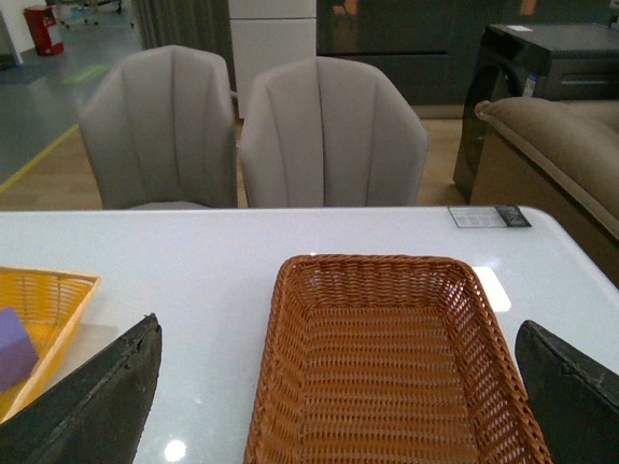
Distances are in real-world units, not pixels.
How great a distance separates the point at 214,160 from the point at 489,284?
0.770m

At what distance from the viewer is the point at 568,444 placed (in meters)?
0.082

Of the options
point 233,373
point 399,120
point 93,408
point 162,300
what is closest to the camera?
point 93,408

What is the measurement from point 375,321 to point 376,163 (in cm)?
57.3

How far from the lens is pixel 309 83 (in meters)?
1.005

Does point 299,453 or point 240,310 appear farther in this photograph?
point 240,310

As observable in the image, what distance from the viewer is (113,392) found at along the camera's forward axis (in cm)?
7.7

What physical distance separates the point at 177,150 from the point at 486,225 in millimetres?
809

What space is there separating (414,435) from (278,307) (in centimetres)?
19.2

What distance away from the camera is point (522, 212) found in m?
0.835

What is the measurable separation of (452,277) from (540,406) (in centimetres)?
49.3

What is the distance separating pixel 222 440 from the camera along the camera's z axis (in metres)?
0.421

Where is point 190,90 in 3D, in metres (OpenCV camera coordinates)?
(-0.306, -0.361, 1.093)

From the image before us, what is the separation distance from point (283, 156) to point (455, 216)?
0.428 metres

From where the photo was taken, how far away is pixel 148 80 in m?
1.107

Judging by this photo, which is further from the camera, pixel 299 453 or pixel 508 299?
pixel 508 299

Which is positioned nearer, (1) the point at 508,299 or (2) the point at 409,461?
(2) the point at 409,461

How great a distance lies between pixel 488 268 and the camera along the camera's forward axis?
0.672m

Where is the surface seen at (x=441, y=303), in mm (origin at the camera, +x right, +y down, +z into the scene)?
(176, 94, 570)

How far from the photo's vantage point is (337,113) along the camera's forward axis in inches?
40.16

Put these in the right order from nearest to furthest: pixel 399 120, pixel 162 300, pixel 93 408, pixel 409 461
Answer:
pixel 93 408
pixel 409 461
pixel 162 300
pixel 399 120

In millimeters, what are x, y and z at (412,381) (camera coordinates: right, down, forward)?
(115, 167, 478)

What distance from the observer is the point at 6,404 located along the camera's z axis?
445 mm
